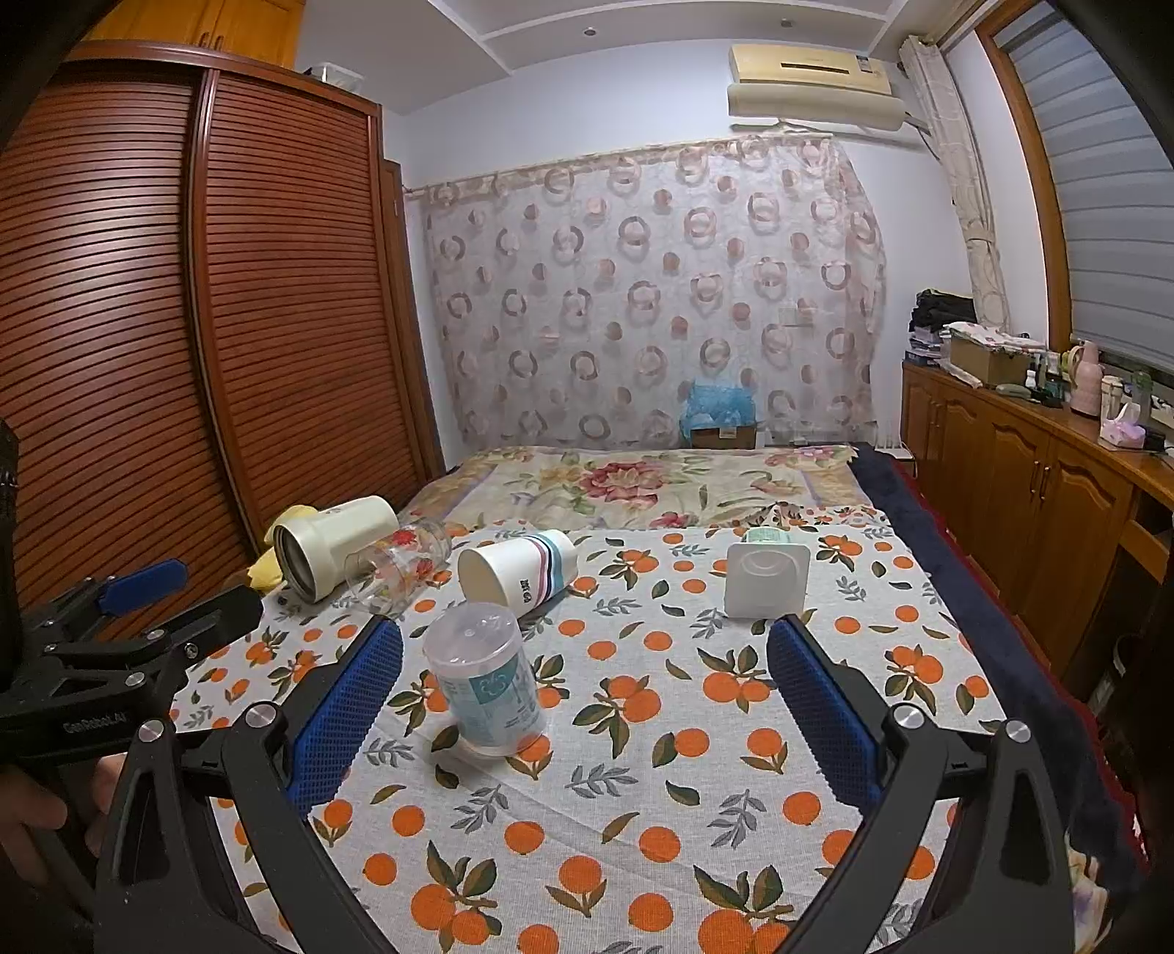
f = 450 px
In a depth map coloured red for near and blue for far, would the wooden wardrobe at (213,356) be bluer than the paper cup at (519,574)?
Yes

To stack the paper cup at (519,574) on top of the wooden wardrobe at (213,356), which way across the picture must the paper cup at (519,574) be moved, left or right?
Left

Suppose the picture is mirrored left-to-right. Is the paper cup at (519,574) then to the left or right of the wooden wardrobe at (213,356)?
Left

If a loop walks image rows from top to bottom, which of the paper cup at (519,574) or the wooden wardrobe at (213,356) does it hit first?
The wooden wardrobe

With y measured upward from the image's bottom edge, which of the wooden wardrobe at (213,356) or the paper cup at (519,574) comes first when sorting by y descending?
The wooden wardrobe

